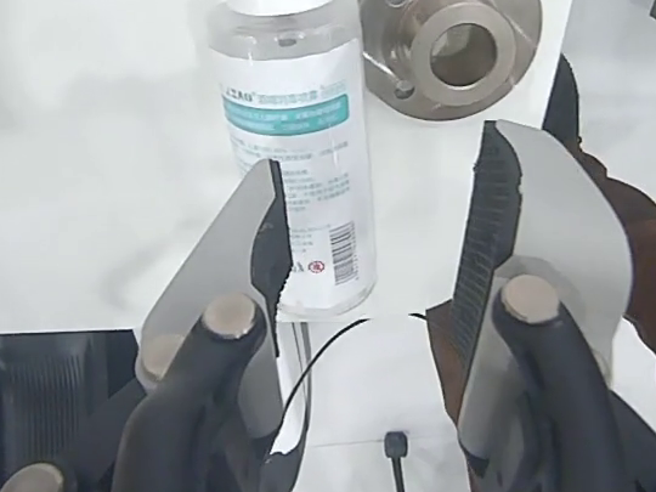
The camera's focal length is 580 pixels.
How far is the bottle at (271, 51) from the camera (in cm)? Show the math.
True size ~ 3.7 cm
Opposite edges: (213, 56), (361, 44)
Size in the image = sqrt((361 - 213)**2 + (56 - 44)**2) = 148 px
Depth = focal length * true size / size in the image = 580 * 3.7 / 148 = 14.5 cm
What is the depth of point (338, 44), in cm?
14.4
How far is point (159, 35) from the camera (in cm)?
17.0
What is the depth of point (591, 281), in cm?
9.2
